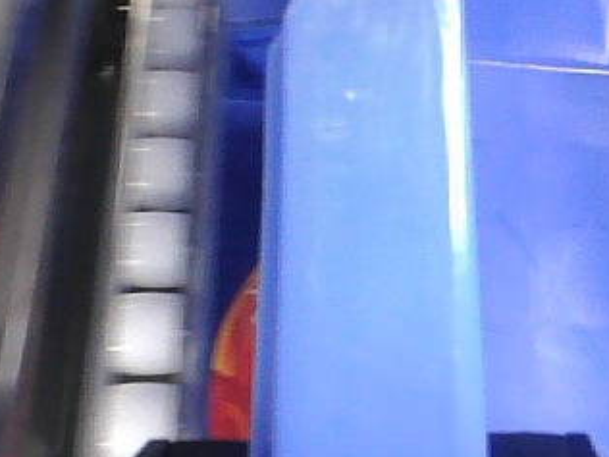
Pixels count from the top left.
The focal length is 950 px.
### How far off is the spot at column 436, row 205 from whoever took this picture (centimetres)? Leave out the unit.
9

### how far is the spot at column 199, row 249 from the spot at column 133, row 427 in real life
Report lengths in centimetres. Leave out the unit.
7

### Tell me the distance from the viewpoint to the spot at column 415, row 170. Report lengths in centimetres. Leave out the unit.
9

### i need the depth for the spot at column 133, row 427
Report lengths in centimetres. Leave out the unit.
34

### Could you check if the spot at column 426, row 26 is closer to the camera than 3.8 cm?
no

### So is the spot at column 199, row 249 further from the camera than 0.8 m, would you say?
no

